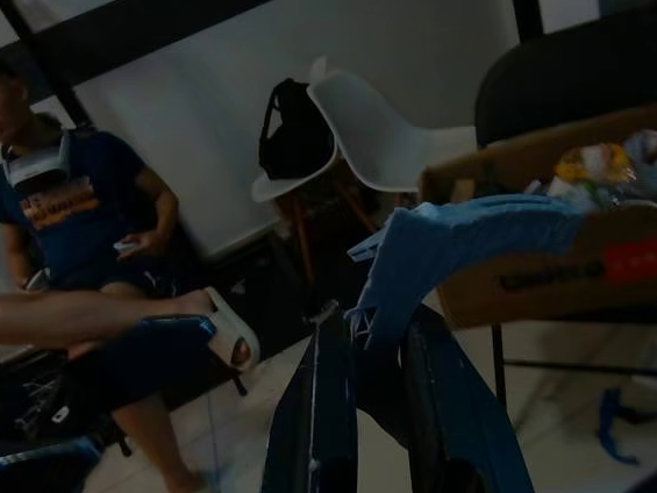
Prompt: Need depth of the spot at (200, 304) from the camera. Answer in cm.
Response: Depth: 103.3 cm.

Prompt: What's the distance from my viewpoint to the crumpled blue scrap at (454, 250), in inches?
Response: Its depth is about 3.4 in.

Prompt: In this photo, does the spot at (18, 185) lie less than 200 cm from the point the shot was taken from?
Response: yes

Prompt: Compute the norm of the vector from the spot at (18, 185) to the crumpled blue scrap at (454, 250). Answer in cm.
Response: Roughly 138.9 cm in a straight line.

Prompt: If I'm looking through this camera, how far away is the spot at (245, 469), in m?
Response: Roughly 1.159 m from the viewpoint.

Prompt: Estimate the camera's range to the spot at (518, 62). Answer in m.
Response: About 0.846 m from the camera.

